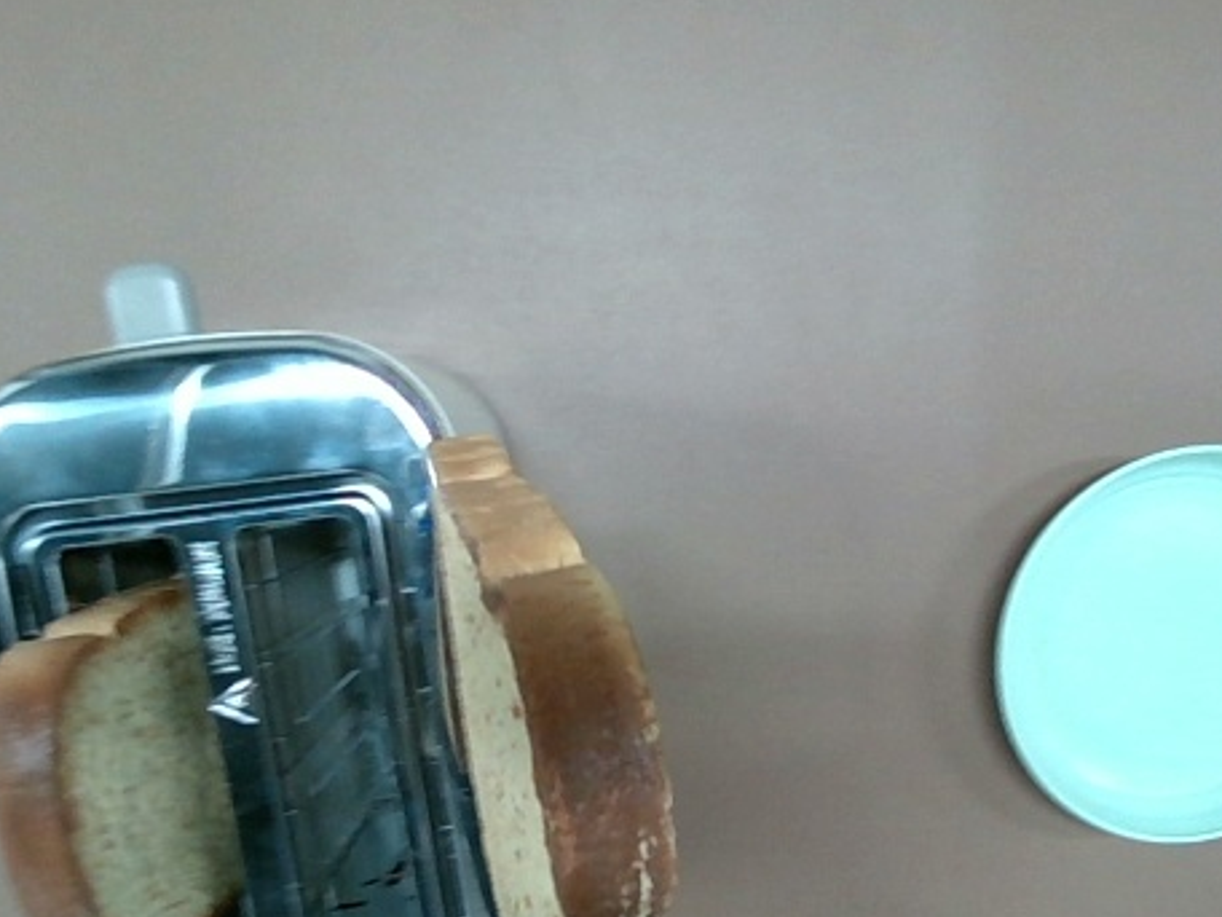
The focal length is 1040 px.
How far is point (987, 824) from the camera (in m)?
0.537
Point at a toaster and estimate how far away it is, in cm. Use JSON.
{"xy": [253, 465], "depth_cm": 30.2}
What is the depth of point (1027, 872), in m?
0.543
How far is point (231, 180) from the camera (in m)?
0.460
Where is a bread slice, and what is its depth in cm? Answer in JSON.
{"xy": [116, 827], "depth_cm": 29.0}
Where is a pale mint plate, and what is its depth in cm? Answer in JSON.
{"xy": [1193, 618], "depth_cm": 52.0}
